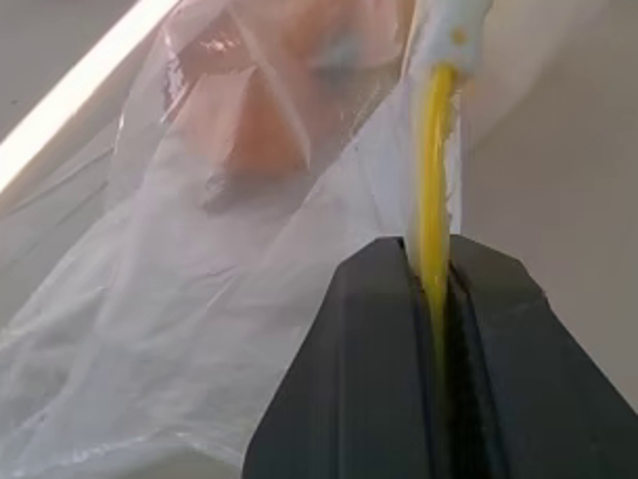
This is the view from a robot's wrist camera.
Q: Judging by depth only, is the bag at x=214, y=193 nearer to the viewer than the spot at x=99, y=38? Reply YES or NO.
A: YES
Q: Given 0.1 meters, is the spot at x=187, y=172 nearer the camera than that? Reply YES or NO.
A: NO
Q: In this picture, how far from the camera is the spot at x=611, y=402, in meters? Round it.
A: 0.07 meters.
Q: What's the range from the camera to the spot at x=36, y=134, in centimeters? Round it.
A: The spot at x=36, y=134 sits about 30 centimeters away.
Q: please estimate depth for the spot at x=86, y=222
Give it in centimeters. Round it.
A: Close to 24 centimeters.
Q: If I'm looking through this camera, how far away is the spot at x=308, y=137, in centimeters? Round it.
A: Its depth is about 20 centimeters.
